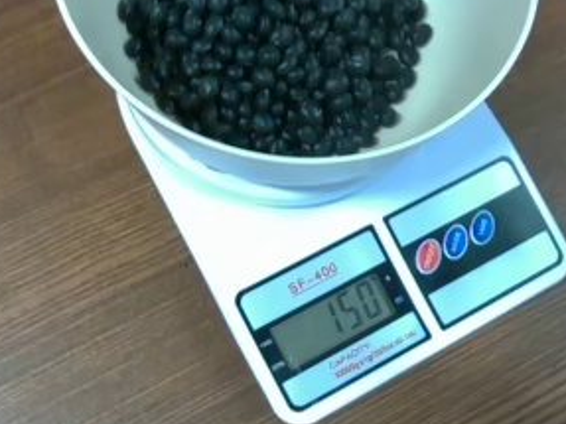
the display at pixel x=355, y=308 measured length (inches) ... 2.0
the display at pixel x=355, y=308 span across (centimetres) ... 2.0
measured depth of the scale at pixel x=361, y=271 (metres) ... 0.276
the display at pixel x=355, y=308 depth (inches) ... 10.8
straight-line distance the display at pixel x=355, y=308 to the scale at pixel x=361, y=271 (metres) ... 0.016
